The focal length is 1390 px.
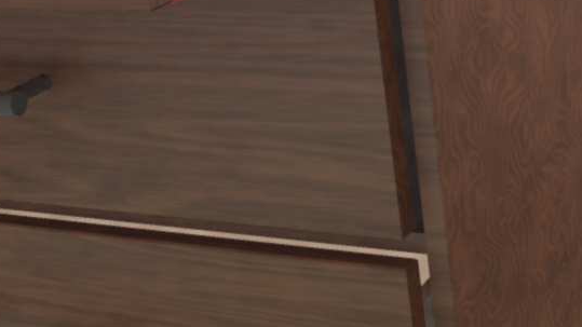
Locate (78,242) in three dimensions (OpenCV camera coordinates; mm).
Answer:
(-102, 38, 668)

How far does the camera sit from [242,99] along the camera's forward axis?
0.587 metres

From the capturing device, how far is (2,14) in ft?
2.092

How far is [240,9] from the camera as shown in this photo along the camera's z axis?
0.570m

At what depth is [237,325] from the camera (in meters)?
0.636

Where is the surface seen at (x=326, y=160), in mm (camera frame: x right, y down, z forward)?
(15, -1, 576)

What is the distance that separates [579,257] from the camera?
723 millimetres

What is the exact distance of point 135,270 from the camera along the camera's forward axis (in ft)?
2.150

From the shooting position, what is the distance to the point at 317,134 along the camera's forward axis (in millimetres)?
574

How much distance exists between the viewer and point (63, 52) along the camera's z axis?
2.059ft

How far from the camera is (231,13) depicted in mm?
573

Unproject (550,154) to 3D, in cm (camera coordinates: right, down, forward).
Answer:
(12.7, -0.4, 67.6)
